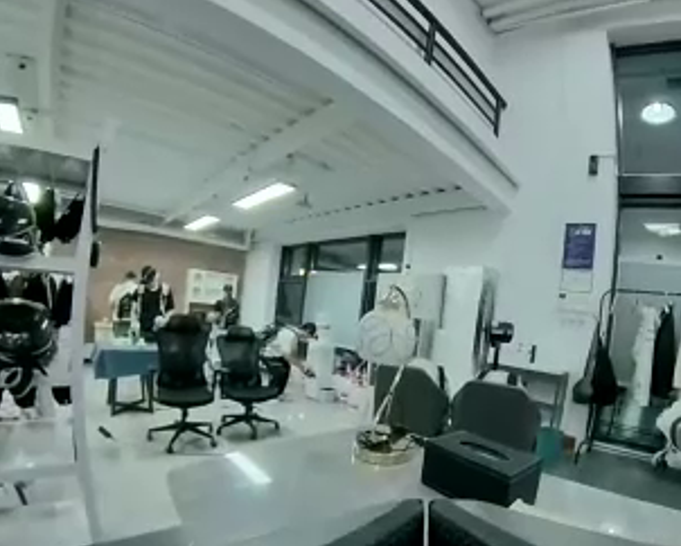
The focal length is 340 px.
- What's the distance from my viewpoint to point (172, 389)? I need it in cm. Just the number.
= 301.0
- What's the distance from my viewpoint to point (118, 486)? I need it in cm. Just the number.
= 191.6
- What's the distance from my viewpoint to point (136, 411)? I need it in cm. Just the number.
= 345.9
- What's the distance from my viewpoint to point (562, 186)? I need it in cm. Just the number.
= 285.2
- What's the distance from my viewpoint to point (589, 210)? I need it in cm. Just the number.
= 261.9
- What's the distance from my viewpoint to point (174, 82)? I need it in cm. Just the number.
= 239.4
